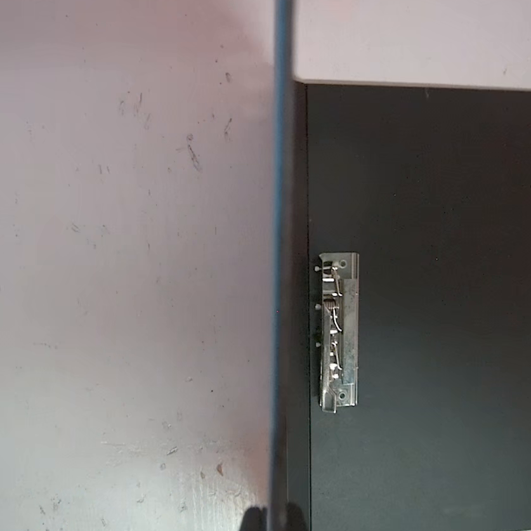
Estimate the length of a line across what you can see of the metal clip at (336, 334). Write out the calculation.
True size ≈ 10.4 cm
Endpoints: (336, 252), (336, 409)
Size in pixels = 409 - 252 = 157 px
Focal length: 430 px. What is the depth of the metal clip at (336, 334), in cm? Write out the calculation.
Distance from the camera = focal length · true size / size in pixels = 430 · 10.4 / 157 = 28.5 cm
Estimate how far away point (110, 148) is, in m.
0.270
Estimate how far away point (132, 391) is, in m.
0.284
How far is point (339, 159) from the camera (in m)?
0.290
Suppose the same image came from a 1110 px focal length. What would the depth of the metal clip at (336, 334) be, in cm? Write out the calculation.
Distance from the camera = focal length · true size / size in pixels = 1110 · 10.4 / 157 = 73.5 cm
